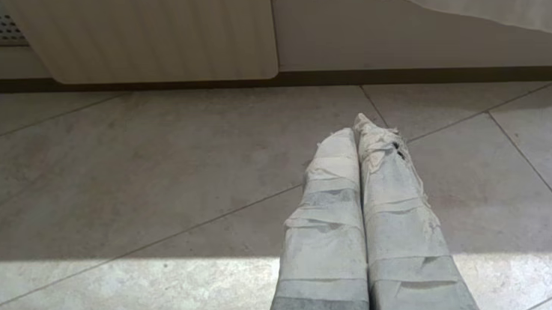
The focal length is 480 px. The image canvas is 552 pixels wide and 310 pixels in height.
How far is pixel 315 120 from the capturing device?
0.864m

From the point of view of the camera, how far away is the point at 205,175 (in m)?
0.824

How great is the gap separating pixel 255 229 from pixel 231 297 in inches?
4.39

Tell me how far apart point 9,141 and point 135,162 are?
0.248 m

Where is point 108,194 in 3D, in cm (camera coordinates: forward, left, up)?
(82.5, 27.8, -6.7)

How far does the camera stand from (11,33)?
35.99 inches

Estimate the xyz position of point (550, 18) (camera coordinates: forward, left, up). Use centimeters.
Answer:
(71.2, -42.4, 21.2)

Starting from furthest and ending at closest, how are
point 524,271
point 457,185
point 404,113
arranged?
point 404,113
point 457,185
point 524,271

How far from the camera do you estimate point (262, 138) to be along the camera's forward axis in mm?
854

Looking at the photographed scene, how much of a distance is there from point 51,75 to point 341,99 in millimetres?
538

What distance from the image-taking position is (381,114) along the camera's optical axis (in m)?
0.862

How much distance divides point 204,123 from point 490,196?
508mm

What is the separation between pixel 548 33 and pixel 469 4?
0.171 m

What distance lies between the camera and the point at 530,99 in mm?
838

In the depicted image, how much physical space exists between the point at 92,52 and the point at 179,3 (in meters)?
0.198

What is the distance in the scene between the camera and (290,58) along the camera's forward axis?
84.6cm

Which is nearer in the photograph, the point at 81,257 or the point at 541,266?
the point at 541,266

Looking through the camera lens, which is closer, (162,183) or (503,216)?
(503,216)

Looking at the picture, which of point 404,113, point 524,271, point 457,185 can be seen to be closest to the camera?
point 524,271

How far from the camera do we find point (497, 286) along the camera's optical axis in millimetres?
664

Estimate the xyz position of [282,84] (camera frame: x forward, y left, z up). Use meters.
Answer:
(0.911, -0.013, 0.130)

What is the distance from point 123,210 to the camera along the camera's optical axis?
803mm

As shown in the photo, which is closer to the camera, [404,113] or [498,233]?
[498,233]
